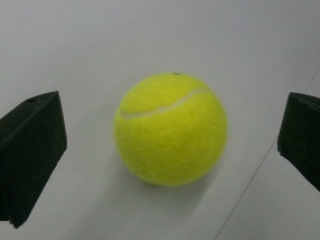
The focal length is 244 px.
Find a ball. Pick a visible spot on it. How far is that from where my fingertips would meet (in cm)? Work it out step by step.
Where the fingertips would meet: at (167, 113), depth ≈ 10.8 cm
Ball: at (170, 128), depth ≈ 11.8 cm
Ahead = object depth - fingertip depth = 11.8 - 10.8 = 1.0 cm
Right of the fingertips ≈ 0.2 cm
Down from the fingertips ≈ 0.7 cm
Straight-line distance = √(ahead² + right² + down²) = √(1.0² + 0.2² + 0.7²) = 1.2 cm
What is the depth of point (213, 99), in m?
0.131
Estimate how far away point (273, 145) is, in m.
0.187
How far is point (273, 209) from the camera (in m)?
0.167
